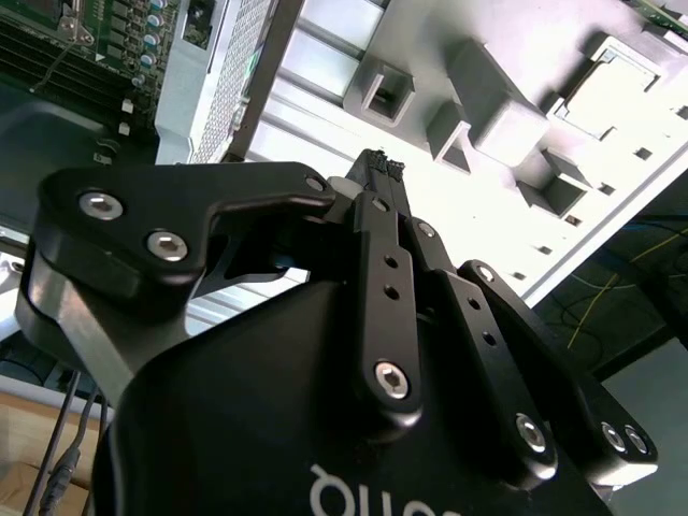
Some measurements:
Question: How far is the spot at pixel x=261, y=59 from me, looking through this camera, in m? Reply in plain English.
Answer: Relative to the camera, the spot at pixel x=261, y=59 sits at a depth of 0.312 metres.

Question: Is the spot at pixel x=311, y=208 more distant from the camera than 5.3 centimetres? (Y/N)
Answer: Y

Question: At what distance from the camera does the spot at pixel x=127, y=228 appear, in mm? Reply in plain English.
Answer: In camera coordinates, the spot at pixel x=127, y=228 has a depth of 73 millimetres.

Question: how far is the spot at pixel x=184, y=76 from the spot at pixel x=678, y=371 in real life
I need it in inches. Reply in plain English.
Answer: In the real scene, the spot at pixel x=678, y=371 and the spot at pixel x=184, y=76 are separated by 77.6 inches, point to point.

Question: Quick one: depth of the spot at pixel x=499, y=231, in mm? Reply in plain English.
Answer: The spot at pixel x=499, y=231 lies at roughly 421 millimetres from the camera.

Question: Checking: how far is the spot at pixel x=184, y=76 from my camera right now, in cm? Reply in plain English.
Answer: Relative to the camera, the spot at pixel x=184, y=76 sits at a depth of 17.5 centimetres.

